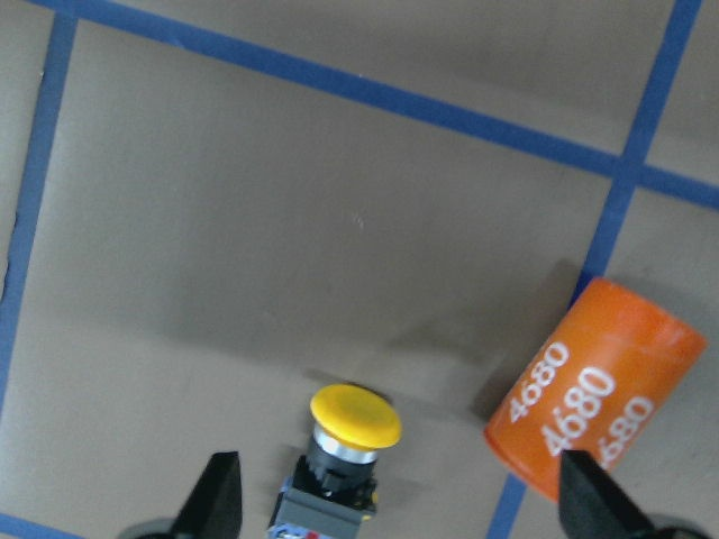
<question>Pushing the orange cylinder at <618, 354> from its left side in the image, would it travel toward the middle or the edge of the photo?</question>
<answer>The edge.</answer>
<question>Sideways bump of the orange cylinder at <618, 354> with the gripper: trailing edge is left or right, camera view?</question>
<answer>Left.</answer>
